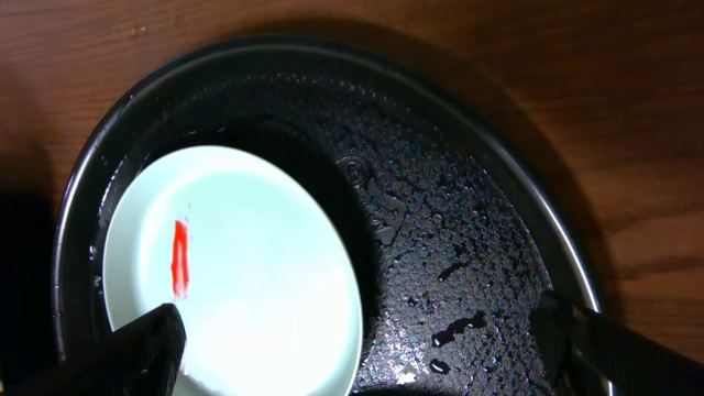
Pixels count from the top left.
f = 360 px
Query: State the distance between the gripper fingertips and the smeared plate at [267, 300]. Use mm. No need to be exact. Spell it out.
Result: One hundred thirty-six millimetres.
